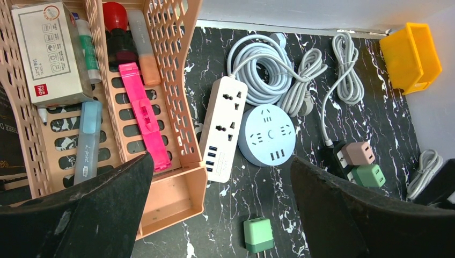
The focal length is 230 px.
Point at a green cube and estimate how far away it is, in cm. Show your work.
Position in the image: (256, 226)
Opposite edges: (245, 237), (271, 233)
Apparent span = √((271 − 245)² + (237 − 233)²) = 26 px
Actual span ≈ 4.3 cm
Depth = focal length × actual span ÷ apparent span = 230 × 4.3 ÷ 26 = 38.0 cm
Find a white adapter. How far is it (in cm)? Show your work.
Position in the image: (229, 90)
Opposite edges: (210, 180), (231, 78)
Apparent span = √((231 − 210)² + (180 − 78)²) = 104 px
Actual span ≈ 15.7 cm
Depth = focal length × actual span ÷ apparent span = 230 × 15.7 ÷ 104 = 34.7 cm
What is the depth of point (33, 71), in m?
0.256
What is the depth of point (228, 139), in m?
0.359
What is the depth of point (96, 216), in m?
0.085
